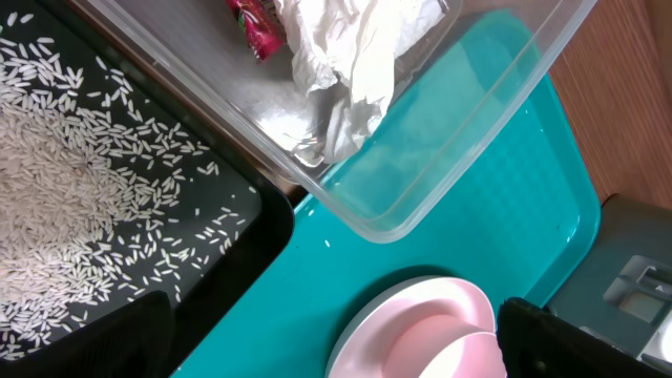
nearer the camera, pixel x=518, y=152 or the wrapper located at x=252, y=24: the wrapper located at x=252, y=24
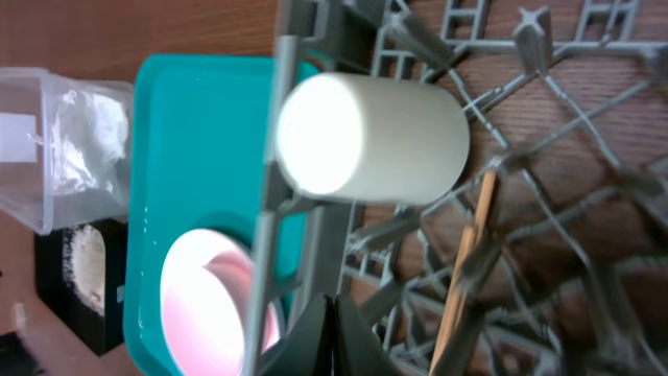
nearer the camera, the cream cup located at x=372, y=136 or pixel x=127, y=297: the cream cup located at x=372, y=136
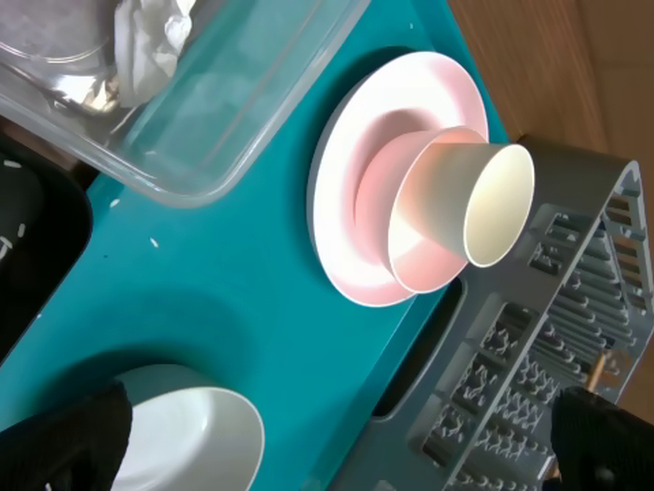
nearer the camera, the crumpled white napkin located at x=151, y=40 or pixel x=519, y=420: the crumpled white napkin located at x=151, y=40
